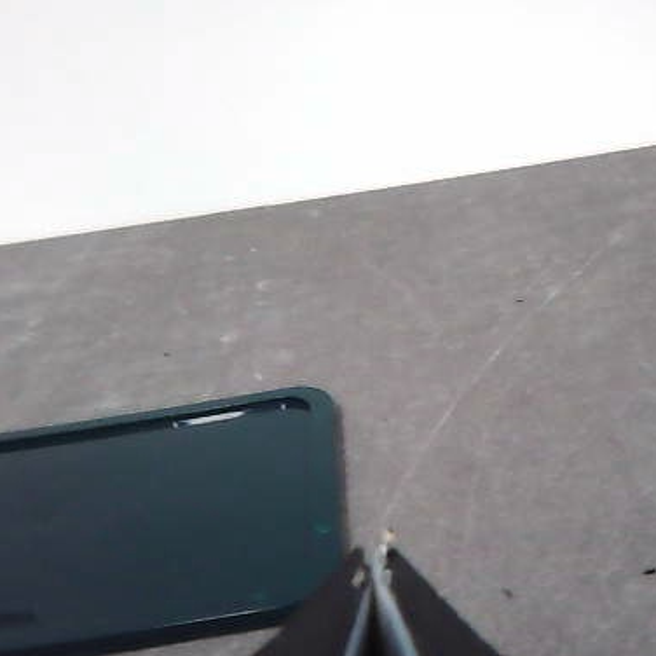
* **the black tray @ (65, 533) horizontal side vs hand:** Left.
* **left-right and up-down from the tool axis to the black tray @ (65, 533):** Left: 14 cm; down: 10 cm.
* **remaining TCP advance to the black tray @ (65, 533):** 20 cm.
